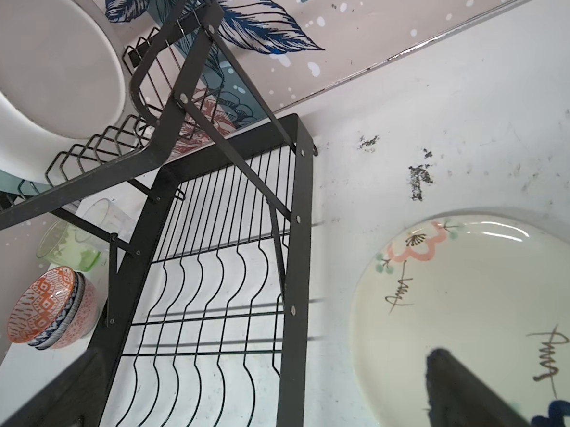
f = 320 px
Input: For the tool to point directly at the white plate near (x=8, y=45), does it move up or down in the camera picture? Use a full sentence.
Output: Shift up, then it points at the white plate near (x=8, y=45).
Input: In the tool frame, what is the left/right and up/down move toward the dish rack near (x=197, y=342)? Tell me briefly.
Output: You'd move 8.0 cm left and 25.9 cm down.
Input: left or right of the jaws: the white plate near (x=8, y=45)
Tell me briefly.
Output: Should be left.
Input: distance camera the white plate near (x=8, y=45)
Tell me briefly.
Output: That's 28.3 cm.
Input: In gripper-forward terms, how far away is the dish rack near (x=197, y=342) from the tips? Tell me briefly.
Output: Roughly 21.2 cm ahead of the tips.
